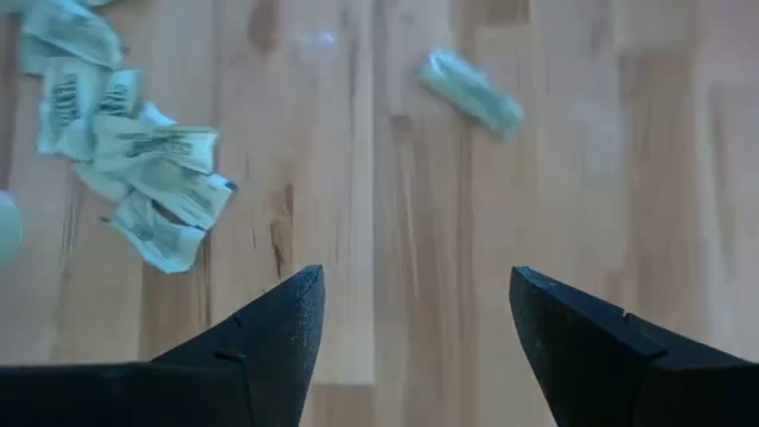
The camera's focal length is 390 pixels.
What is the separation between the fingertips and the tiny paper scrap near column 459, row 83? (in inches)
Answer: Approx. 5.4 in.
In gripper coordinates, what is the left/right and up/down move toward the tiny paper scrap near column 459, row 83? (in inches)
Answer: 1.2 in to the right and 1.9 in up.
